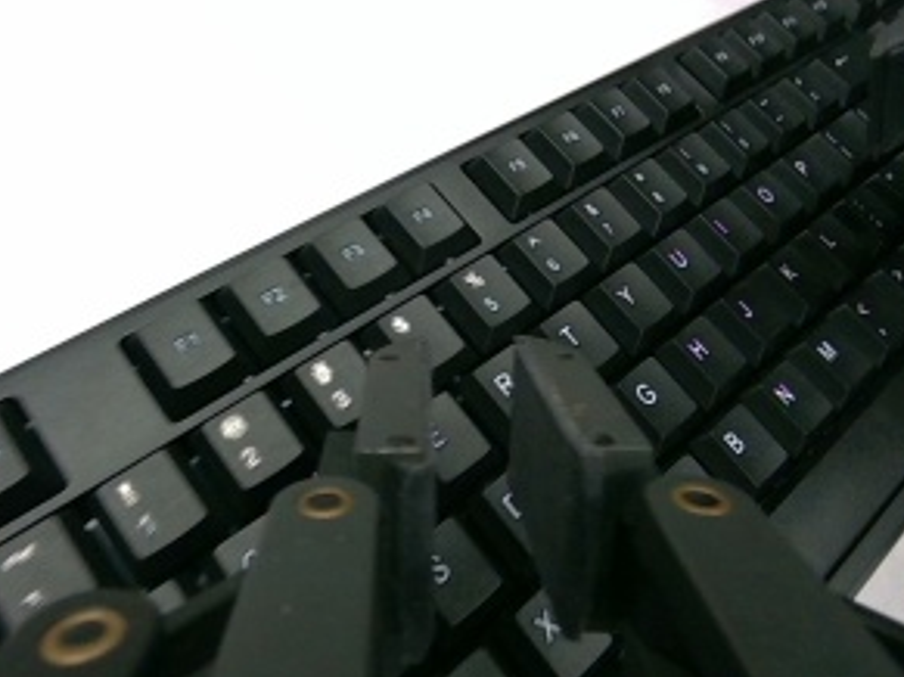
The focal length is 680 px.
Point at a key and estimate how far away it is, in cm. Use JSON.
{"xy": [268, 299], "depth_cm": 12.9}
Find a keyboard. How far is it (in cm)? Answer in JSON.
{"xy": [787, 277], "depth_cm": 16.1}
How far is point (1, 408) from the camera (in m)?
0.112
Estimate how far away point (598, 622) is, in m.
0.077
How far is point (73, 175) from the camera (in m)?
0.160
